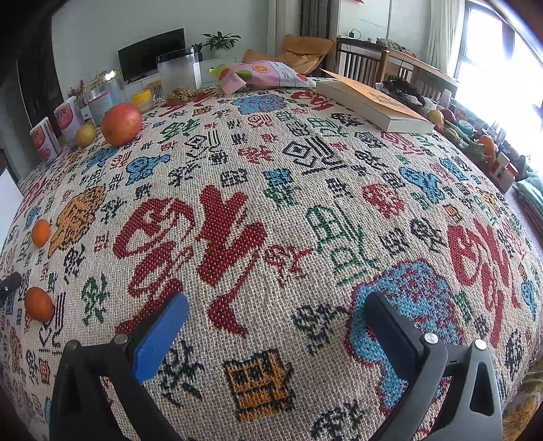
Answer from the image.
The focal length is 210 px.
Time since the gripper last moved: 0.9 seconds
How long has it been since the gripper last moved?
It has been 0.9 seconds since the gripper last moved.
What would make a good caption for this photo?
A robot gripper hovers over a patterned cloth scattered with household items in a bright room.
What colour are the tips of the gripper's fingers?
The fingertips are grey.
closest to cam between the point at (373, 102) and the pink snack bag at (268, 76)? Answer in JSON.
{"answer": "point at (373, 102)"}
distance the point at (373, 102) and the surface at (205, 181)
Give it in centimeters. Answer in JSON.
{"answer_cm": 28.8}
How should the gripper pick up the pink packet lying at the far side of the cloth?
It should pinch the packet gently, since it looks soft and could be crushed or torn.
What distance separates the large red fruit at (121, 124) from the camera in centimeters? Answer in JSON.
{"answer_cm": 20.7}
